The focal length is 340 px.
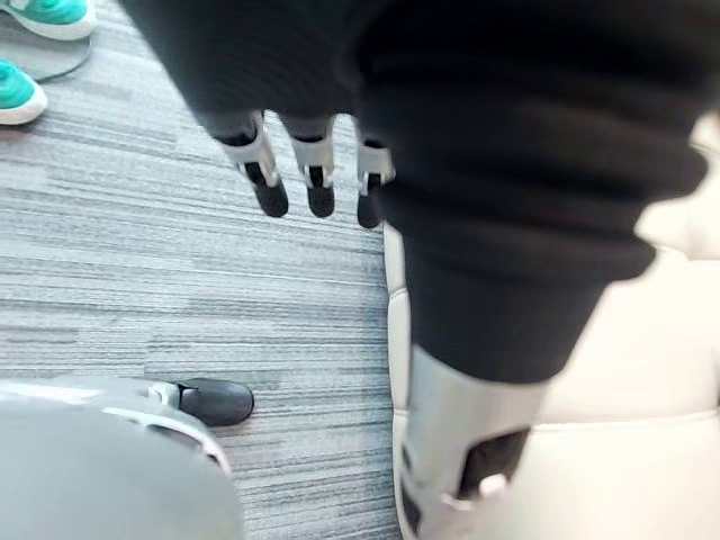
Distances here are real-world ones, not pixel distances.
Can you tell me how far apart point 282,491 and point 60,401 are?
43.3cm

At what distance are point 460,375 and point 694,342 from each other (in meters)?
0.43

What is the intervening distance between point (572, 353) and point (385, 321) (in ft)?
1.90

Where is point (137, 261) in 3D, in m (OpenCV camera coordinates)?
(-0.353, -0.029, 0.520)

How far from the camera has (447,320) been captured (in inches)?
2.44

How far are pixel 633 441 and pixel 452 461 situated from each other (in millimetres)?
318

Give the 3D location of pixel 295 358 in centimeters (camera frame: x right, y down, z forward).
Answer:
(-12.2, 13.2, 56.9)

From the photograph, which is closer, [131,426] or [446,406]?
[446,406]

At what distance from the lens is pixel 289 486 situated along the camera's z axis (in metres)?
0.52

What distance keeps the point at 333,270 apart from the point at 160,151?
35.1 centimetres

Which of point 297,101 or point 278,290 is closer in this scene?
point 297,101

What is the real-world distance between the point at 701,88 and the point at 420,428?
75 millimetres

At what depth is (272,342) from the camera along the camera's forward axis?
0.56 metres

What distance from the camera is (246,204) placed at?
598 mm

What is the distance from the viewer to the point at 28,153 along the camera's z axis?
1.643ft

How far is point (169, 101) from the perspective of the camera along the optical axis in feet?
1.93

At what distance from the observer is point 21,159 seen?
19.52 inches

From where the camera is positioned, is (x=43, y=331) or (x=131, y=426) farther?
(x=43, y=331)

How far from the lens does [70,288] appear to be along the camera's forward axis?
0.48 meters

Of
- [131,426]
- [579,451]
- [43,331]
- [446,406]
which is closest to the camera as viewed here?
[446,406]

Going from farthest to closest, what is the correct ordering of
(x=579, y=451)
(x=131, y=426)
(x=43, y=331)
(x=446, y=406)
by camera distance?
(x=43, y=331), (x=579, y=451), (x=131, y=426), (x=446, y=406)

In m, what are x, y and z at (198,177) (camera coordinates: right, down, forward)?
(-0.290, -0.177, 0.579)

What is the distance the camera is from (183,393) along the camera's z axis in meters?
0.46
